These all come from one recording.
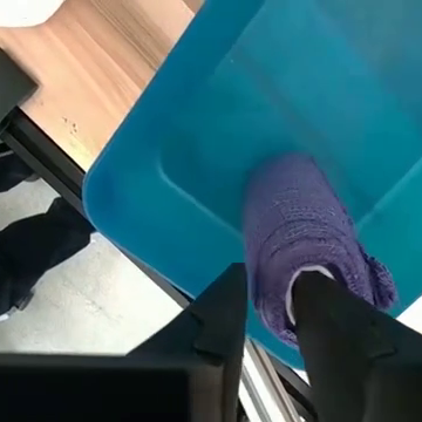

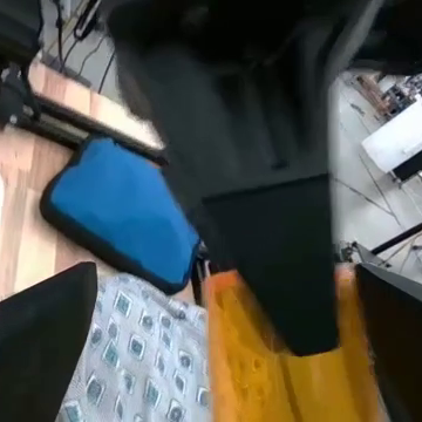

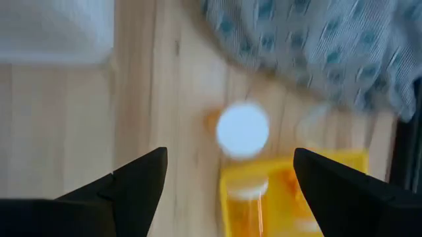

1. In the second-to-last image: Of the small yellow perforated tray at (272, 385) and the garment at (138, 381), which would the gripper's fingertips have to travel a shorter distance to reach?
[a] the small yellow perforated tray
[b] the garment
[a]
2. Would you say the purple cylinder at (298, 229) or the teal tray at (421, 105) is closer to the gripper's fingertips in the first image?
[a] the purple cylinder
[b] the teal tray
[a]
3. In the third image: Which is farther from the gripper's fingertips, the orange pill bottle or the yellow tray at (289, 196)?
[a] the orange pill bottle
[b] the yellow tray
[b]
